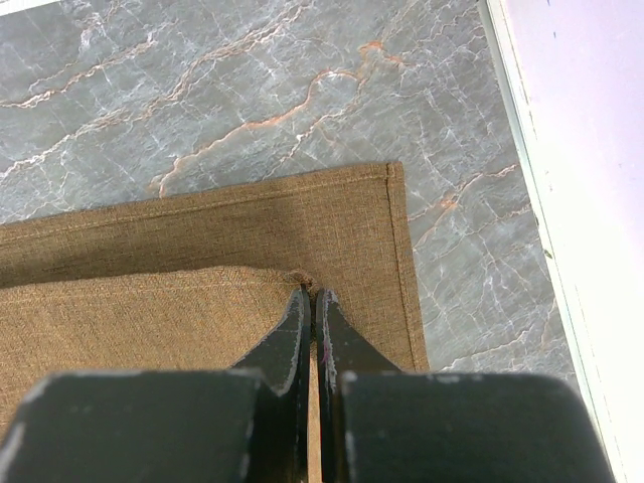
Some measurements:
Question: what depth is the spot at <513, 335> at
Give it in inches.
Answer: 10.1 in

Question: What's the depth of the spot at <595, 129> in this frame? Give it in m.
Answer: 0.234 m

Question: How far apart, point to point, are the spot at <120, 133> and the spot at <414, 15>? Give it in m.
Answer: 0.182 m

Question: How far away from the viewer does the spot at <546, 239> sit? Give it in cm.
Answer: 25.8 cm

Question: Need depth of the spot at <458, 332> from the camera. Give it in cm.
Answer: 25.0 cm

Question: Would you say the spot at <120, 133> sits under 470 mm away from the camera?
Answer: yes

